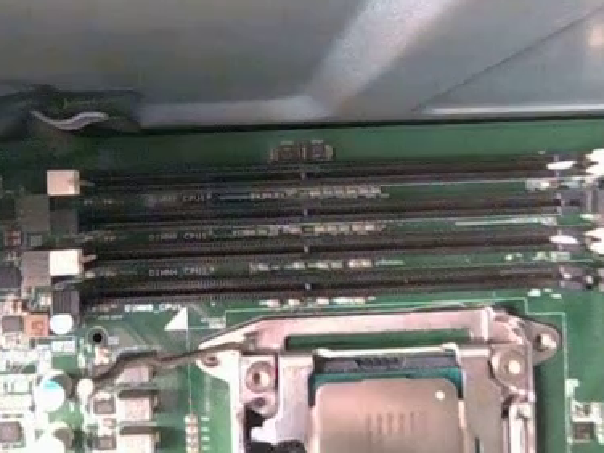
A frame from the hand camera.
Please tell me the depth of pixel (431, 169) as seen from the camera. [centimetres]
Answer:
18.3 centimetres
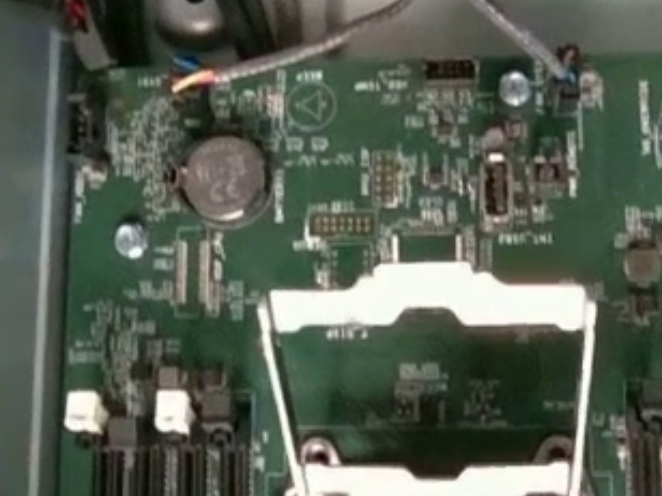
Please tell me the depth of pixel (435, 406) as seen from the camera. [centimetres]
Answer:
19.8 centimetres
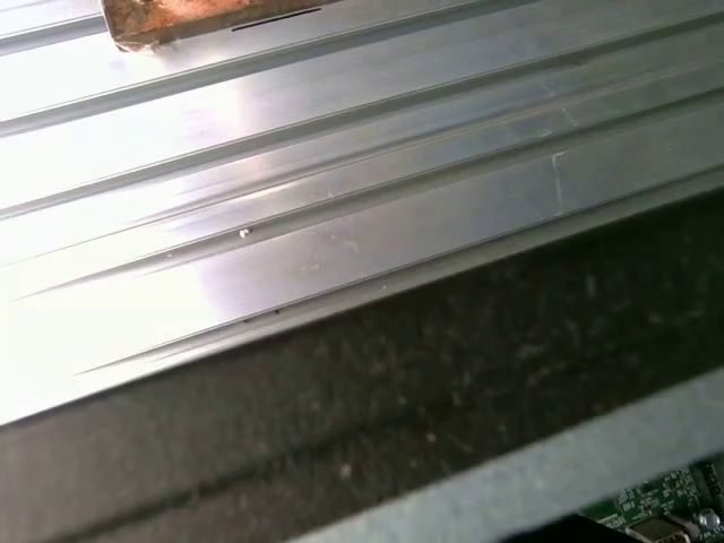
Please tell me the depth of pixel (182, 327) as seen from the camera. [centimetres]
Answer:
20.1 centimetres
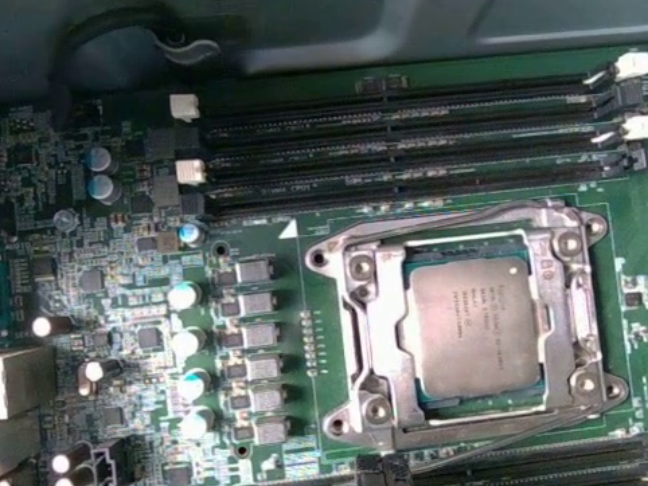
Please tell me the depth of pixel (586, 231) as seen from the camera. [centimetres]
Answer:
17.9 centimetres
